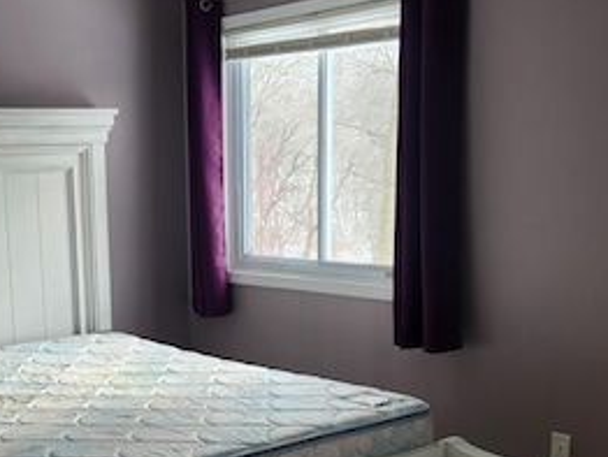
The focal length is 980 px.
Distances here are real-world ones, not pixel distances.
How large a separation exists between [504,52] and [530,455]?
142 cm

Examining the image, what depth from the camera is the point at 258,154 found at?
4.59 m

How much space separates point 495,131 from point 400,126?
0.33 m

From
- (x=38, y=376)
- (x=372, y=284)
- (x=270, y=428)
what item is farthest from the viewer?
(x=372, y=284)

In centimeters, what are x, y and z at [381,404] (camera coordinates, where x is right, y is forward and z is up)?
(23, 295, -53)

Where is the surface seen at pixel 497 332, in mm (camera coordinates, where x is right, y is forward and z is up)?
(693, 3678, -387)

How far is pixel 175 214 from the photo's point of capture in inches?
186

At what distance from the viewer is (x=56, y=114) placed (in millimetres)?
4054

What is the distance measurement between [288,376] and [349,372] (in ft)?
2.69

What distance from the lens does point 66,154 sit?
13.6ft

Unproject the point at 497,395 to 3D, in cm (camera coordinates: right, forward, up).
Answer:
(70, 367, -62)

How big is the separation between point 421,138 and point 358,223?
24.4 inches

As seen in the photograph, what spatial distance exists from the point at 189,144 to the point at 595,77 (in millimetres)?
1899

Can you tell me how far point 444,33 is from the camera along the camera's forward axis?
3642 millimetres

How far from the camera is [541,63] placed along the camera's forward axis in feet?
11.5

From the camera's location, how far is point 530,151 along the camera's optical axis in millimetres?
3557

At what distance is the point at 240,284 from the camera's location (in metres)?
4.58

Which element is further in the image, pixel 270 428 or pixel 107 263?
pixel 107 263

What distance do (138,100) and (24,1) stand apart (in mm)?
704

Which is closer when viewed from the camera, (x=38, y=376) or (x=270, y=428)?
(x=270, y=428)

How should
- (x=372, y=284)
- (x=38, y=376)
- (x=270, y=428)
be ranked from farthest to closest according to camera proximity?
(x=372, y=284), (x=38, y=376), (x=270, y=428)

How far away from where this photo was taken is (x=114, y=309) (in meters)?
4.48

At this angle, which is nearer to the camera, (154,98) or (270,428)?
(270,428)
